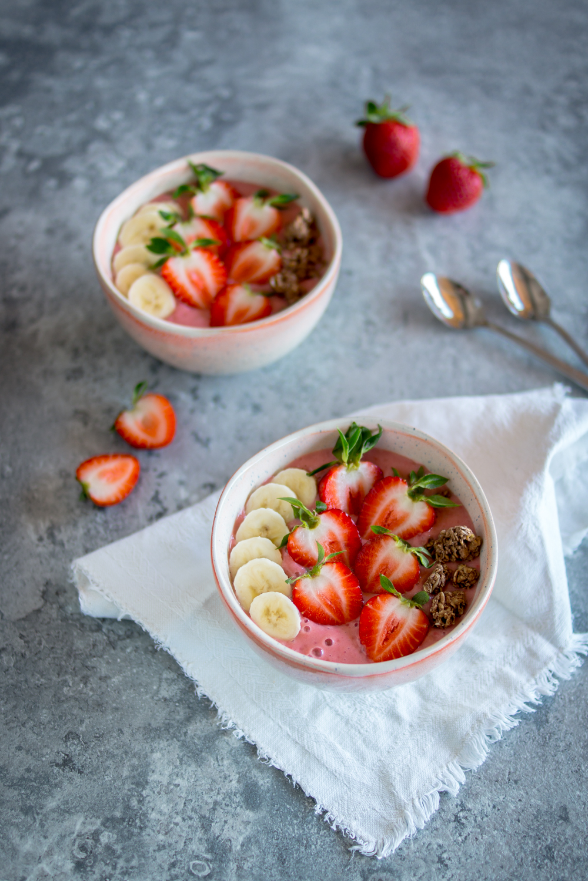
Which sits further from the lens, the whole strawberry near [388, 139] or the bowl rim near [358, 667]?

whole strawberry

Which sits further from the lens, the surface at [256, 539] or the surface at [80, 130]?

surface at [80, 130]

Camera-to-smoothie bowl near [354, 554] range (cm)? Number only.

52.7

Please give distance of the banana slice near [259, 581] from the surface at [256, 539]. Answer in cm. Number only.

2.2

Work out how far the surface at [166, 674] is from the camera's viewpoint. Answer in cm. Number only.

54.2

